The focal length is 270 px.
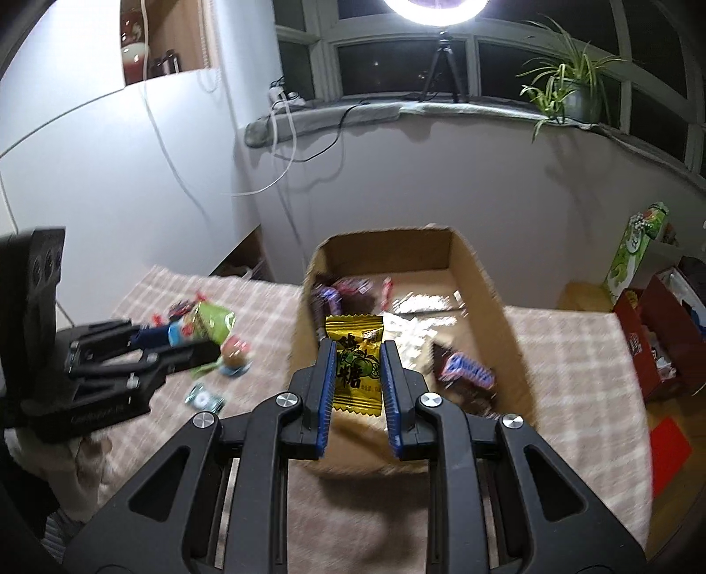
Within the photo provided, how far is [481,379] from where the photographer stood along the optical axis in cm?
18.0

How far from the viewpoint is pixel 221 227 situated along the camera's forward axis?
0.66 meters

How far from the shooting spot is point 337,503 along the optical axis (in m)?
0.15

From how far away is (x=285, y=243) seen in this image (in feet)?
2.74

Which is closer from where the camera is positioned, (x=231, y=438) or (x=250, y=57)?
(x=231, y=438)

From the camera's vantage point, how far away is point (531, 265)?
2.036ft

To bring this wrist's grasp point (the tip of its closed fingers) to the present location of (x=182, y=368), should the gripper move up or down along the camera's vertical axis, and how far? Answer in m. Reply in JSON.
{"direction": "down", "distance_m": 0.019}

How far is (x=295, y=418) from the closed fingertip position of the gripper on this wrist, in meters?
0.06

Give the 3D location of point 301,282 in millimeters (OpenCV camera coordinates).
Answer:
(-183, 13, 923)

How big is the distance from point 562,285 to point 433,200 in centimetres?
46.4

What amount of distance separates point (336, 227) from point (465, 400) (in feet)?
2.04

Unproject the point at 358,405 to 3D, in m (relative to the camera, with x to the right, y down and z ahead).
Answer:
(0.002, 0.054, 0.109)

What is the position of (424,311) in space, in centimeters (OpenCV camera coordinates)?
(7.6, 3.6, 28.8)

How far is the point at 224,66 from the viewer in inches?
19.64

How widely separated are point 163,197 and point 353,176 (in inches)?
17.69

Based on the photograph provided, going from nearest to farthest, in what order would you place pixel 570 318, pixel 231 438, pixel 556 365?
pixel 231 438 < pixel 556 365 < pixel 570 318

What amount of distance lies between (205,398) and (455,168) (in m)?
0.62

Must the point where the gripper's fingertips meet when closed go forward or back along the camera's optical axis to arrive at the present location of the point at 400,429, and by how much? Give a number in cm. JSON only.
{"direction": "back", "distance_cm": 6.0}

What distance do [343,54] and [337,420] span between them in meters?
1.46

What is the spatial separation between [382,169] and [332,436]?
0.56m

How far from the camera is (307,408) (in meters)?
0.08

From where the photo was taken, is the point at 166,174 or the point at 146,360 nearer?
the point at 146,360

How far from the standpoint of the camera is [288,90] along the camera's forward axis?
0.71m

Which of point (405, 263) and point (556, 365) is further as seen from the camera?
point (405, 263)

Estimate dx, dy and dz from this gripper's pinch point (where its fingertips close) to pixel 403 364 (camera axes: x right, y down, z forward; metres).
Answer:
(0.037, 0.029, 0.070)

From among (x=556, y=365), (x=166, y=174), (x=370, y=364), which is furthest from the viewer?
(x=166, y=174)

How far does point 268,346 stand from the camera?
0.924 ft
